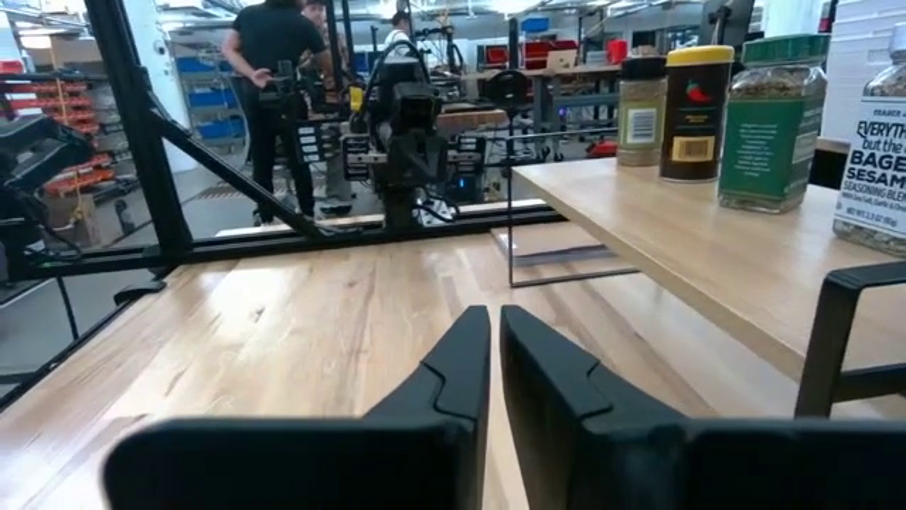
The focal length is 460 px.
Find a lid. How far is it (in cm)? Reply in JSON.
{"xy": [803, 47], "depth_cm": 27.4}
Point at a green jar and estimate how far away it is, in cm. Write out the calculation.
Pixel: (775, 106)
Opposite edges: (728, 114), (820, 127)
Span in the image = √((820 − 728)² + (127 − 114)²) = 93 px
Real span ≈ 5.7 cm
Depth = focal length × real span ÷ span in the image = 460 × 5.7 ÷ 93 = 28.2 cm
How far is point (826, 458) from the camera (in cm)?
3.4
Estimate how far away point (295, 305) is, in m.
0.57
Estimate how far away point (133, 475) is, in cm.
3.5
